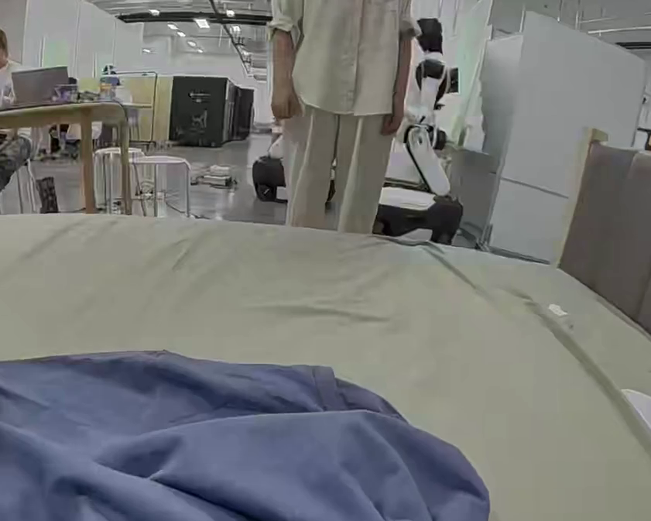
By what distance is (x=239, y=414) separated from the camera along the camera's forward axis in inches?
13.00

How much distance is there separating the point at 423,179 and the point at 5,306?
9.283ft

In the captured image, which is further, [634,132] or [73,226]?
[634,132]

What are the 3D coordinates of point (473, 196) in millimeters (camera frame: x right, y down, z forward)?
(1146, -534, 3353)

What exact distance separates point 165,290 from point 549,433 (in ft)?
1.60

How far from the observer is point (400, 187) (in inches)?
120.71

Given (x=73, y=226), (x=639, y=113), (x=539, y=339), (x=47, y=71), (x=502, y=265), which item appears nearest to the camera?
(x=539, y=339)

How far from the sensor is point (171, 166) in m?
2.22

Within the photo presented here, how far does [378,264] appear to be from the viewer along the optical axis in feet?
2.63

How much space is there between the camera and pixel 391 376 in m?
0.43

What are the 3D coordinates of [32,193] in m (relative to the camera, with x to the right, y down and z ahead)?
(-1.898, -0.545, 2.500)

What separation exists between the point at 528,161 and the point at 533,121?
27.8cm

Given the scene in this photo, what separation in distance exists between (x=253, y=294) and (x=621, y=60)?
3297 mm

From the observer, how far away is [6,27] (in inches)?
193.16

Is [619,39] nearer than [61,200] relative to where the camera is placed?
No

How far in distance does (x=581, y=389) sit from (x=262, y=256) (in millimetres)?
531

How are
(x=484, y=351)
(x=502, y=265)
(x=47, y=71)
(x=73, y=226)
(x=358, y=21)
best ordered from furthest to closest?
(x=47, y=71) → (x=358, y=21) → (x=502, y=265) → (x=73, y=226) → (x=484, y=351)

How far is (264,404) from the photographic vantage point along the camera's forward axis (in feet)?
1.11

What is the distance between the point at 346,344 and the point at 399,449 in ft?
0.74

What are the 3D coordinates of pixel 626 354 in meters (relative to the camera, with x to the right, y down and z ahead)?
(0.485, 0.121, 0.594)

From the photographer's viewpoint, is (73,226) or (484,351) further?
(73,226)

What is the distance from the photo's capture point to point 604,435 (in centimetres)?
38.0

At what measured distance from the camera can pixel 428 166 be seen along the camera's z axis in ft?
9.64
